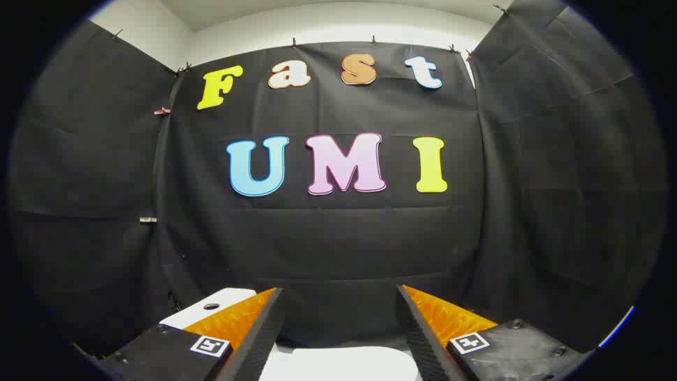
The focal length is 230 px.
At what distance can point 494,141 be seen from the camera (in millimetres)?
1002

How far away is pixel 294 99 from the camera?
3.803 feet

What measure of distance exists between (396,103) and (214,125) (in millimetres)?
1026

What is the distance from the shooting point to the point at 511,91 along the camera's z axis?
2.807ft

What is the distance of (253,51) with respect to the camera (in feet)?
4.22

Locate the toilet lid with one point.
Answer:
[335, 377]

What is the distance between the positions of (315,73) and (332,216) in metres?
0.98

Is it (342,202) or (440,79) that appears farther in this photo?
(440,79)

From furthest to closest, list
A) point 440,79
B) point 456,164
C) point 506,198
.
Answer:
point 440,79, point 456,164, point 506,198

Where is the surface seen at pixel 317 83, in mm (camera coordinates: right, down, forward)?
(-125, -717, 1192)

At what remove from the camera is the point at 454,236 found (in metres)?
0.99

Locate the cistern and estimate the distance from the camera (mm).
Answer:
(212, 306), 494 mm

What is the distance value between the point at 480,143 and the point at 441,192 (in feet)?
1.48

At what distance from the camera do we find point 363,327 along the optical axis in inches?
36.98

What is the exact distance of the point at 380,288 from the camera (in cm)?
95.6

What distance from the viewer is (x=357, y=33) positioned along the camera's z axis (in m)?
1.34

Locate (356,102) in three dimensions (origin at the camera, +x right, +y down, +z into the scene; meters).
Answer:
(0.095, -0.547, 1.155)

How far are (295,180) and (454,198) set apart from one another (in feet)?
2.53

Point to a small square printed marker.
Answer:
(210, 345)

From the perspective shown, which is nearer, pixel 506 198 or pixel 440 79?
pixel 506 198
